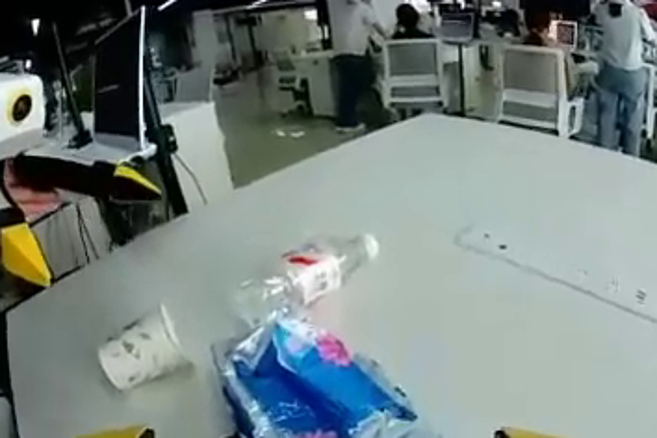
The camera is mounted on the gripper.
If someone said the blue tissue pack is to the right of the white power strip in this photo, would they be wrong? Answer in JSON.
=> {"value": "yes"}
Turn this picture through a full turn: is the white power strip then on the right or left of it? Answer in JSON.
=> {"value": "right"}
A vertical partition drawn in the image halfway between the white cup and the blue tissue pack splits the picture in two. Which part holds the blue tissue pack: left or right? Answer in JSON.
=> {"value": "right"}
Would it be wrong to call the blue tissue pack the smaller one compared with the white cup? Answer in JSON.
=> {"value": "yes"}
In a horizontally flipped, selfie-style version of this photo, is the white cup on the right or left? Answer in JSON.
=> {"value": "right"}
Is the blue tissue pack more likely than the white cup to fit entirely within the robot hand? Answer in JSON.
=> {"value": "no"}
